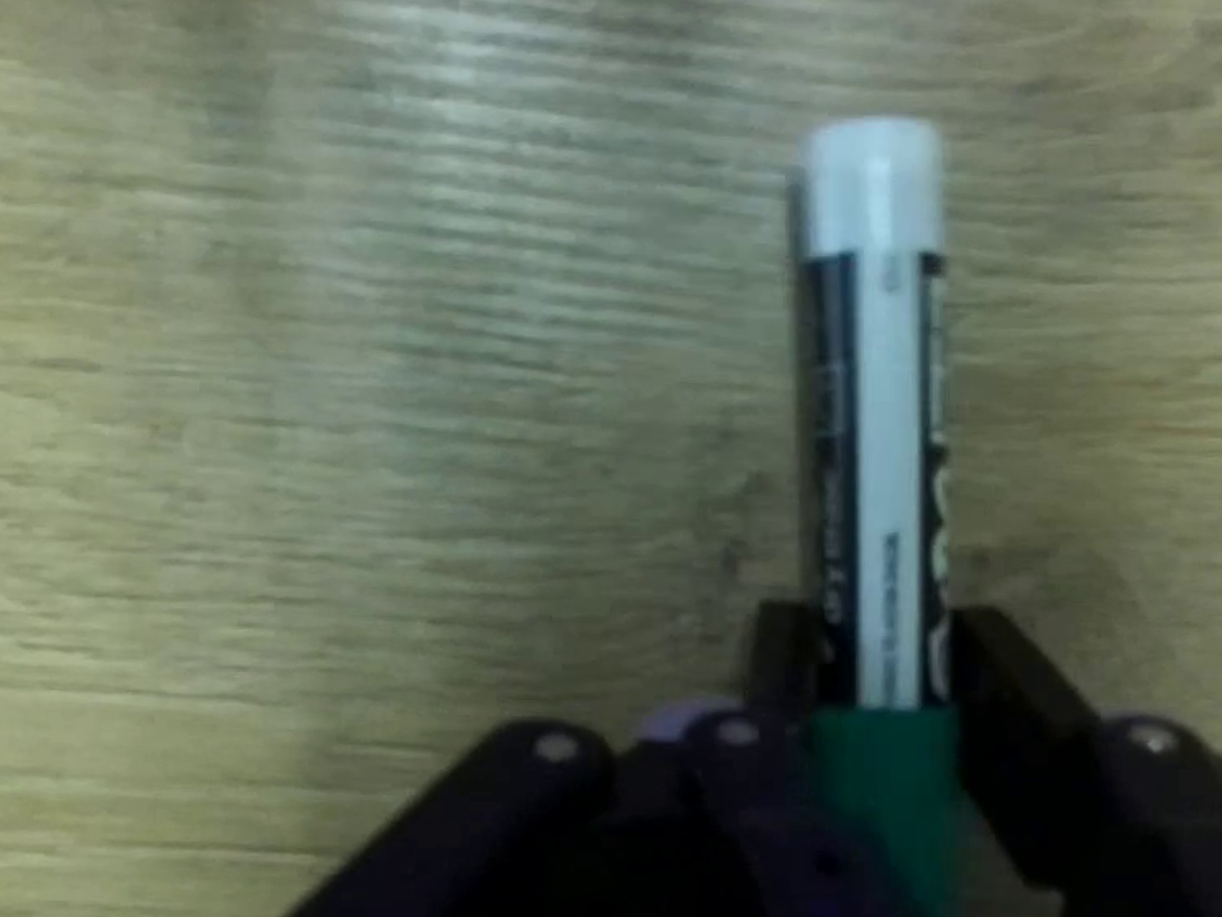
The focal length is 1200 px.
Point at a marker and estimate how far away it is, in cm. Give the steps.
Pixel: (871, 158)
Edge pixels: (871, 119), (878, 708)
Apparent span = sqrt((878 - 871)^2 + (708 - 119)^2) = 589 px
Real span: about 7.5 cm
Depth = focal length * real span / apparent span = 1200 * 7.5 / 589 = 15.3 cm
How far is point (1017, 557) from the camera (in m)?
0.17
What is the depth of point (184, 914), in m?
0.17
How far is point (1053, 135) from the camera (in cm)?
17.3
